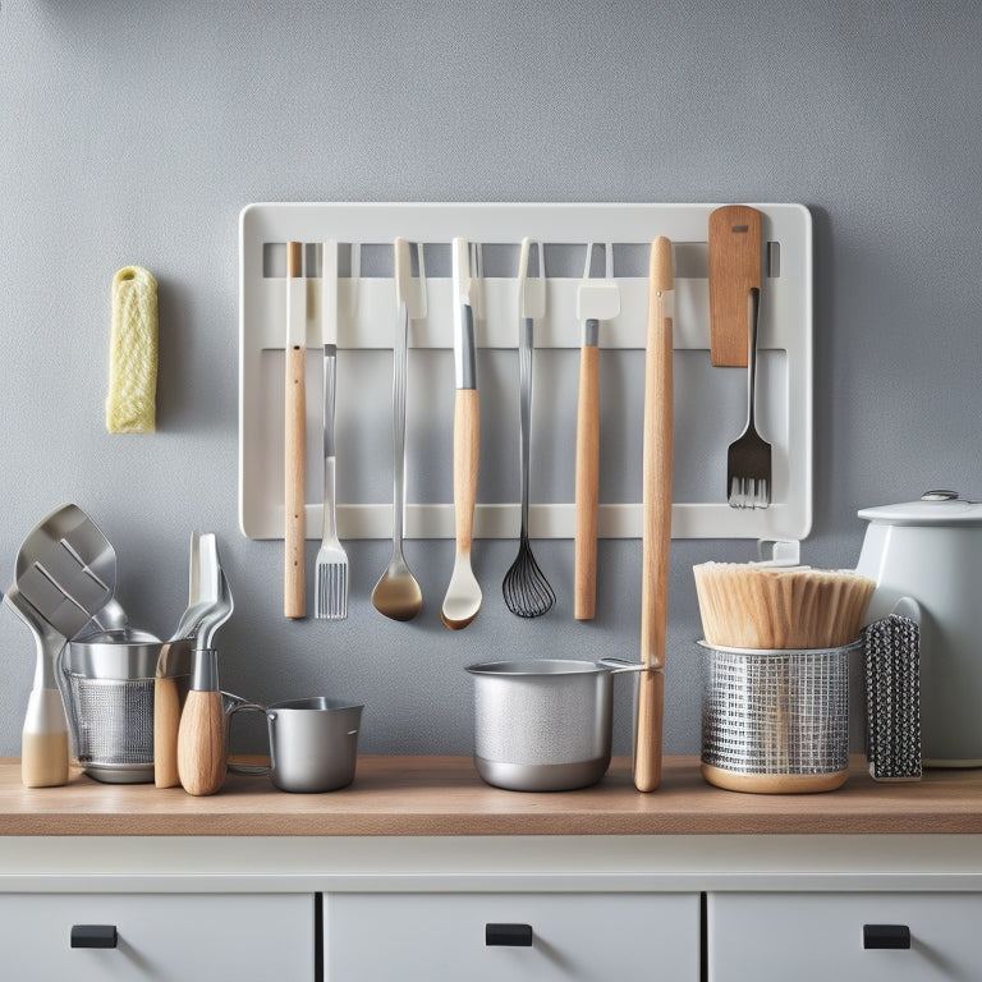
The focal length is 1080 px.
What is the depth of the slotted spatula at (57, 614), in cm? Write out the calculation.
Opposite edges: (88, 517), (23, 784)
Actual span ≈ 35.8 cm
Span in the image = √((88 - 23)² + (784 - 517)²) = 275 px
Distance from the camera = focal length × actual span / span in the image = 1080 × 35.8 / 275 = 140.6 cm
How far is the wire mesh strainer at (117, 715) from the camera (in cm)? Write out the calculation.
Opposite edges: (116, 631), (105, 783)
Actual span ≈ 18.9 cm
Span in the image = √((116 - 105)² + (783 - 631)²) = 152 px
Distance from the camera = focal length × actual span / span in the image = 1080 × 18.9 / 152 = 134.3 cm
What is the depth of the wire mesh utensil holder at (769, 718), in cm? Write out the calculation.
Opposite edges: (701, 718), (850, 718)
Actual span ≈ 17.6 cm
Span in the image = 850 - 701 = 149 px
Distance from the camera = focal length × actual span / span in the image = 1080 × 17.6 / 149 = 127.6 cm
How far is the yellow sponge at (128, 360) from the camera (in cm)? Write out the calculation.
Opposite edges: (135, 266), (129, 434)
Actual span ≈ 23.6 cm
Span in the image = √((135 - 129)² + (434 - 266)²) = 168 px
Distance from the camera = focal length × actual span / span in the image = 1080 × 23.6 / 168 = 151.7 cm
